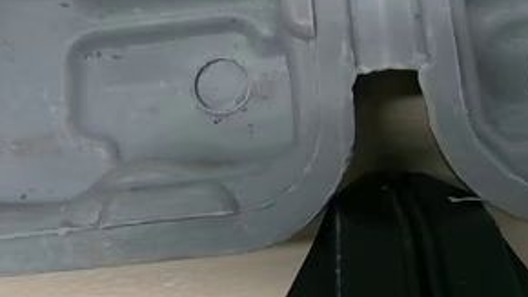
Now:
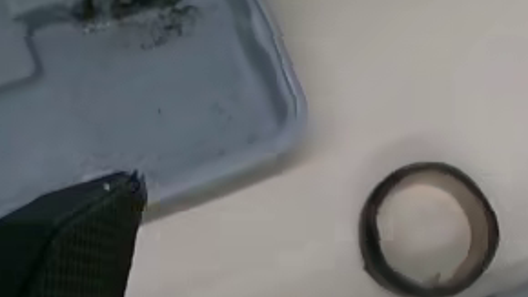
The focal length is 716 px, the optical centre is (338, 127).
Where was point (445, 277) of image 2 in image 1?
out of view
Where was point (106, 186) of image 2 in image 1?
on the gripper
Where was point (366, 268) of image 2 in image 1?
out of view
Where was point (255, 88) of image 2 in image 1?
out of view
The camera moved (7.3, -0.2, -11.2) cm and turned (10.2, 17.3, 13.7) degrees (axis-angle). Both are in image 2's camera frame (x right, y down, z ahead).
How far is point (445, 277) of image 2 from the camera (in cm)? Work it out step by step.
Same point in image 1: out of view, so can't triangulate
Depth ≈ 22.2 cm
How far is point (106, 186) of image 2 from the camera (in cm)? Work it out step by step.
Same point in image 1: it moves with the camera, so can't triangulate
Depth ≈ 8.8 cm
